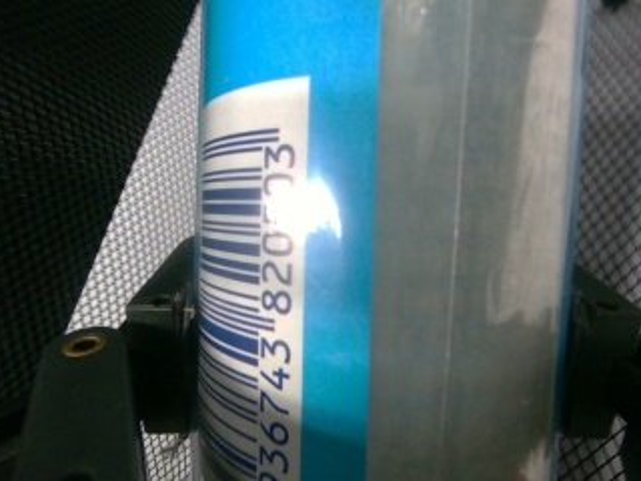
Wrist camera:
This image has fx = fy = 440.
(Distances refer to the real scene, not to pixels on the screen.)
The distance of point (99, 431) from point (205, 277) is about 26mm.
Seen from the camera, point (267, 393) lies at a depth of 61mm.
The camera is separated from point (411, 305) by 55mm.
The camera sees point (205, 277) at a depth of 69mm.
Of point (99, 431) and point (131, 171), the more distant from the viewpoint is point (131, 171).
